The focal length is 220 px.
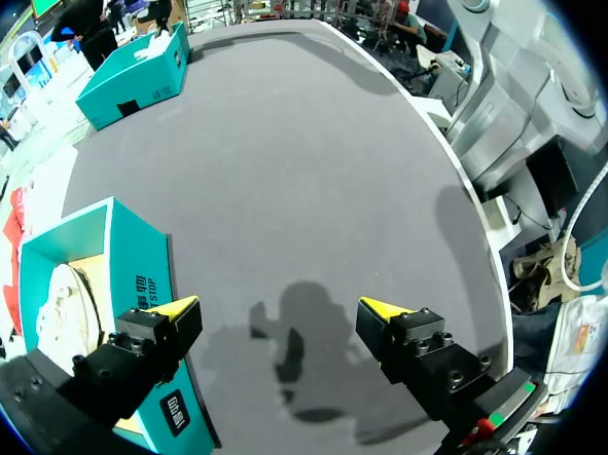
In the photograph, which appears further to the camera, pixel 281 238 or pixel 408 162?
pixel 408 162

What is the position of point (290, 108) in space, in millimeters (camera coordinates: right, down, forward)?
(-26, -257, 420)

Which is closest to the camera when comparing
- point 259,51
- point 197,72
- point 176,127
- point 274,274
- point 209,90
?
point 274,274

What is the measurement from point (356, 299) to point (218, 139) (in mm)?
374

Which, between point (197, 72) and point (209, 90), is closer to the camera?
point (209, 90)

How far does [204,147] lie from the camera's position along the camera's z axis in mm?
366

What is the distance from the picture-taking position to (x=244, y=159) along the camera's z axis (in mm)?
362

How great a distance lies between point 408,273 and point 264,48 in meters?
0.762

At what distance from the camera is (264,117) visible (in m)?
0.404

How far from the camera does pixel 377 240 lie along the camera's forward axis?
0.332 meters

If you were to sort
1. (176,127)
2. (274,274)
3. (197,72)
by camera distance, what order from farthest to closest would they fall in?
(197,72), (176,127), (274,274)

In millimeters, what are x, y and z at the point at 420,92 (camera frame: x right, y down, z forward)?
(1227, -1370, 1693)

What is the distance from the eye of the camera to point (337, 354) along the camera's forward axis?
0.876 ft

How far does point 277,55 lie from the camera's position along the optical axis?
51.6 cm

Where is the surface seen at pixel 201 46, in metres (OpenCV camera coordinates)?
(-0.380, -0.697, 0.545)

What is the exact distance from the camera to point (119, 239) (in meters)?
0.174

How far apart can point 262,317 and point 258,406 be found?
141mm

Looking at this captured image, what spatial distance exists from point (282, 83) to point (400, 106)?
12.38 inches

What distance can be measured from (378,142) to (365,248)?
230 mm

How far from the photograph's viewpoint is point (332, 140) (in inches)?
15.57

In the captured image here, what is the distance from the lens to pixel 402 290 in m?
0.307

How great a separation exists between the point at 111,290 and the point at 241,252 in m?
0.191
